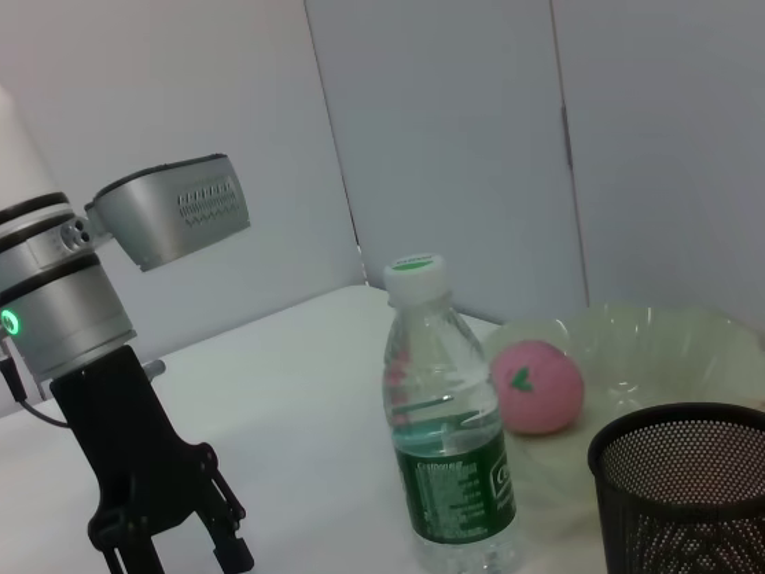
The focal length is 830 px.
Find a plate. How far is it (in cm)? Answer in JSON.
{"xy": [669, 350], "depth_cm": 58.3}
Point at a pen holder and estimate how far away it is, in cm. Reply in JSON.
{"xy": [688, 522], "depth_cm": 31.1}
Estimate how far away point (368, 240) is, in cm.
97.4
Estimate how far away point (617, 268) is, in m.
0.630
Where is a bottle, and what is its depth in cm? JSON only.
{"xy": [448, 440], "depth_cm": 42.4}
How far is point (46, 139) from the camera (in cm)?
81.7
